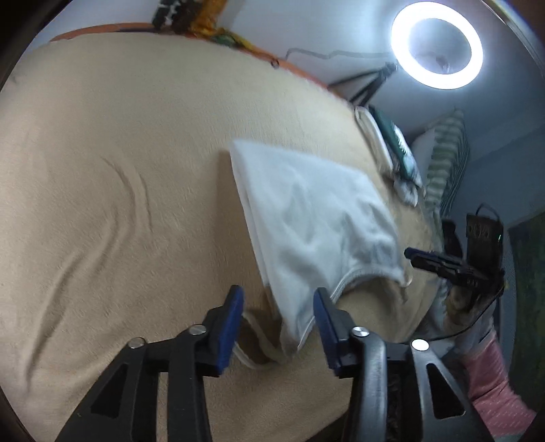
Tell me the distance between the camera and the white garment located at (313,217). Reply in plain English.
About 18.8 centimetres from the camera.
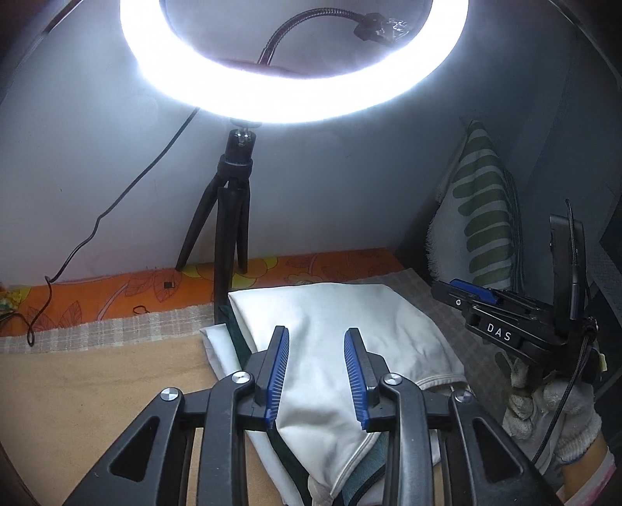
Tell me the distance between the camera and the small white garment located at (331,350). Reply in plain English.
About 19.1 centimetres from the camera.
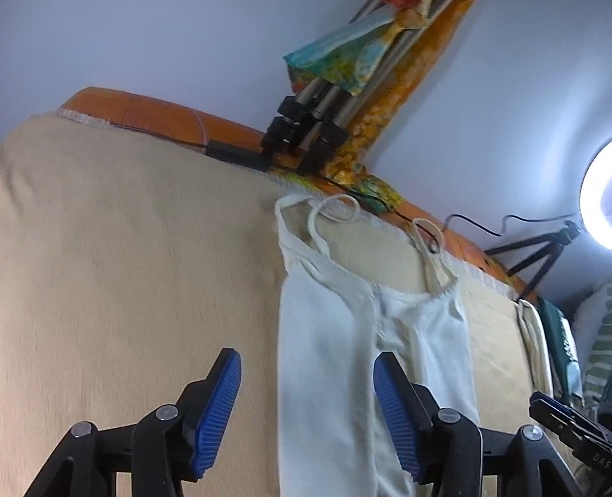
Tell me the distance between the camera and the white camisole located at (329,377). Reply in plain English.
About 19.7 centimetres from the camera.
